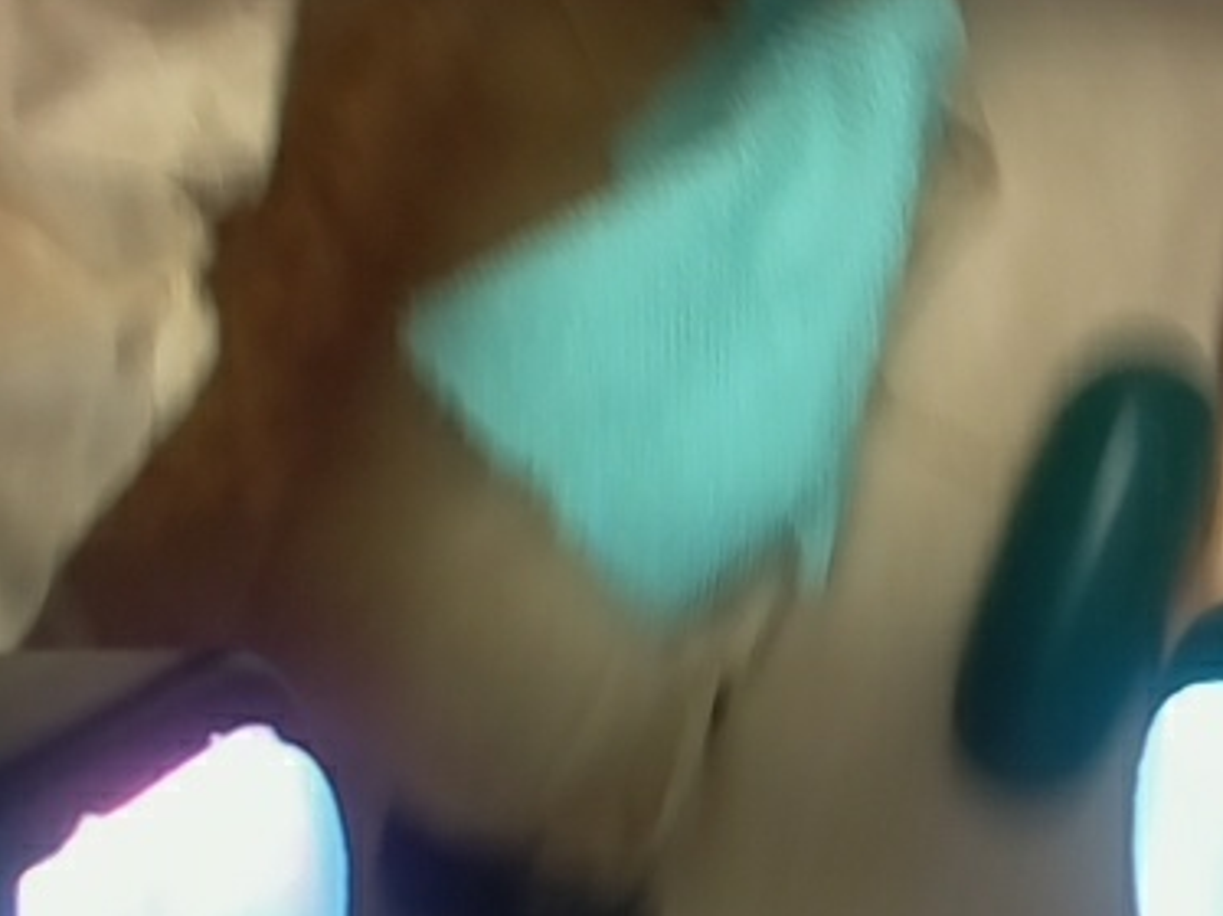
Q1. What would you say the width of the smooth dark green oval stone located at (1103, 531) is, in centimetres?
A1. 2.6 centimetres

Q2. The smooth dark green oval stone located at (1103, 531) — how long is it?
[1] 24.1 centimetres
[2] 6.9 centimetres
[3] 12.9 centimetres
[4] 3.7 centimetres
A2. [2]

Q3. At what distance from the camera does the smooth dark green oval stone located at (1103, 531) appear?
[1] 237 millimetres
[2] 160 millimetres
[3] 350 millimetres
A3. [2]

